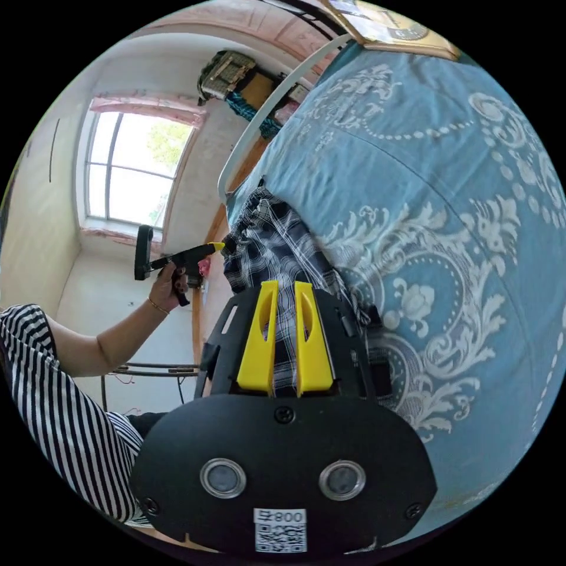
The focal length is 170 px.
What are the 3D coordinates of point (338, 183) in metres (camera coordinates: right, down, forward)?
(0.087, -0.159, 0.214)

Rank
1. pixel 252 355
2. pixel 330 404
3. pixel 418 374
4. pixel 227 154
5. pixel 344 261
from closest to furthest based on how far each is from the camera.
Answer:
pixel 330 404 → pixel 252 355 → pixel 418 374 → pixel 344 261 → pixel 227 154

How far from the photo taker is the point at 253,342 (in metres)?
0.074

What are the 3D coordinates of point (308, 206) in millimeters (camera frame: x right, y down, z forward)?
(45, -138, 259)

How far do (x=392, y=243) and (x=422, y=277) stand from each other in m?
0.049

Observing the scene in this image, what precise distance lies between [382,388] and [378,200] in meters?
0.210

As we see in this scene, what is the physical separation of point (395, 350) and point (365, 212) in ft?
0.534

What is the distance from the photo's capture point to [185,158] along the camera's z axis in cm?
154.2

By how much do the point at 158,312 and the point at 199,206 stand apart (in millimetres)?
2514

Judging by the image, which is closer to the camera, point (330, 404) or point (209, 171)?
point (330, 404)

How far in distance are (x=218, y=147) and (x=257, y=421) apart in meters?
2.516

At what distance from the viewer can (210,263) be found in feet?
8.874

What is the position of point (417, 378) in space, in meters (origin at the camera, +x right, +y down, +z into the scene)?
(0.131, 0.086, 0.112)

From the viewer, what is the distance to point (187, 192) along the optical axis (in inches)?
76.86

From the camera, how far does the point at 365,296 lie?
0.560ft

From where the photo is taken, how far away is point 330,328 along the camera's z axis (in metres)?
0.080

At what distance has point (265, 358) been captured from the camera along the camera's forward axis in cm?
6.8

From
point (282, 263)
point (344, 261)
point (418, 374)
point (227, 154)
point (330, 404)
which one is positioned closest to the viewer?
point (330, 404)

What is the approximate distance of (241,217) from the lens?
371mm

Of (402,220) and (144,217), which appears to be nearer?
(402,220)

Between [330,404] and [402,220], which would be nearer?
[330,404]

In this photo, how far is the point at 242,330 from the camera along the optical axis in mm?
80

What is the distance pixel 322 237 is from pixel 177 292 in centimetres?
31.3
